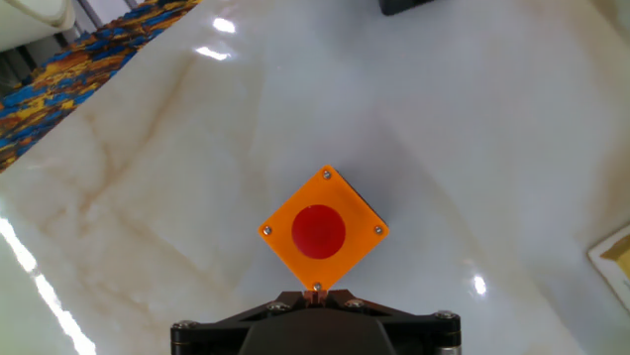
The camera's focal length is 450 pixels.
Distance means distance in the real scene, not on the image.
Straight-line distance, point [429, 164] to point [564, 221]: 123mm.
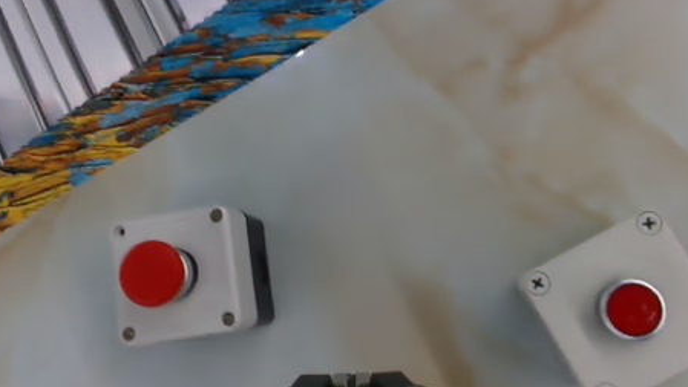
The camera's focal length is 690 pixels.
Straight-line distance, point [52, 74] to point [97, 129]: 57mm.
